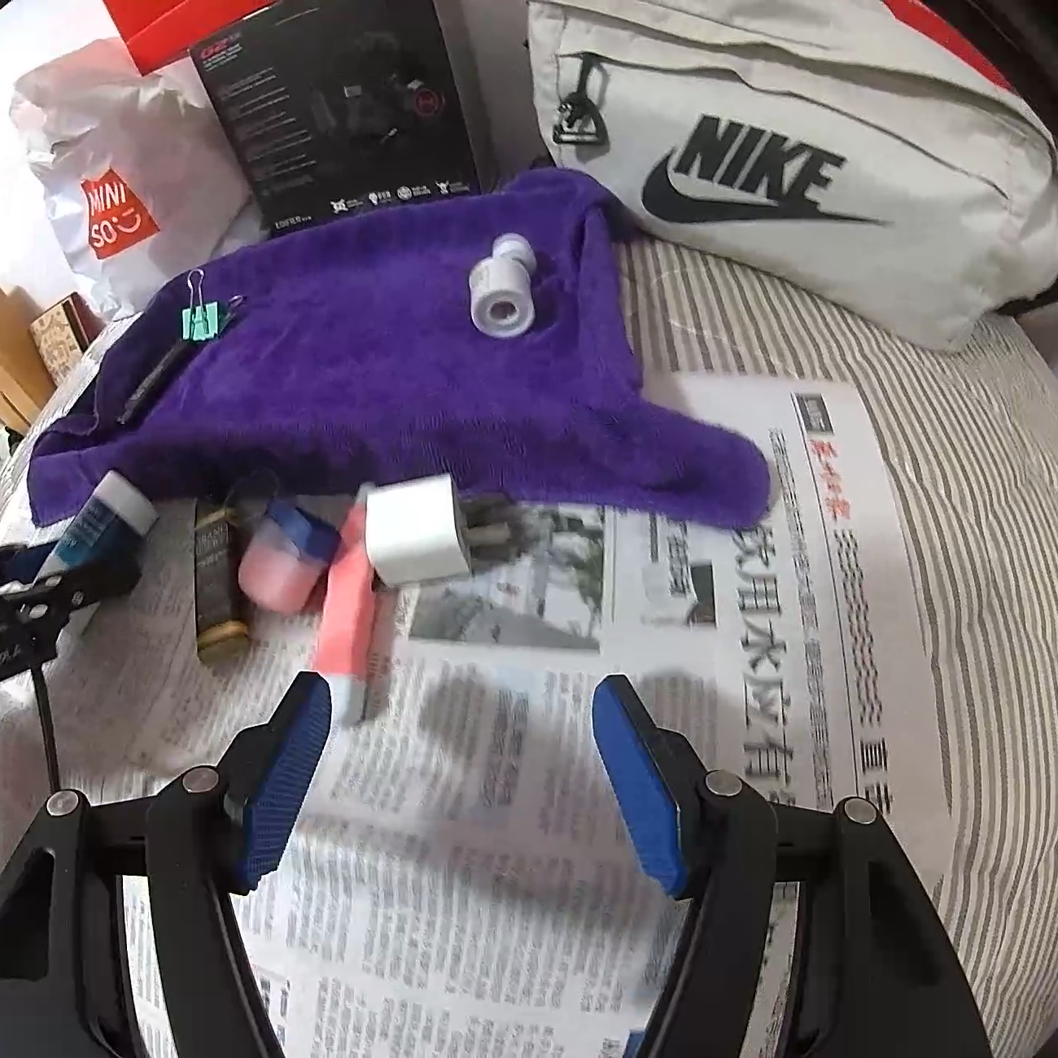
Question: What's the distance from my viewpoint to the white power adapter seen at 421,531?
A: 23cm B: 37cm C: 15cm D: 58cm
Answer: C: 15cm

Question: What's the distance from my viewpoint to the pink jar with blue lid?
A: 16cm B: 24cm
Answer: A: 16cm

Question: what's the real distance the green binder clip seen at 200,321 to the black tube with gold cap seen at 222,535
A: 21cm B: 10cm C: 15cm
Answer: A: 21cm

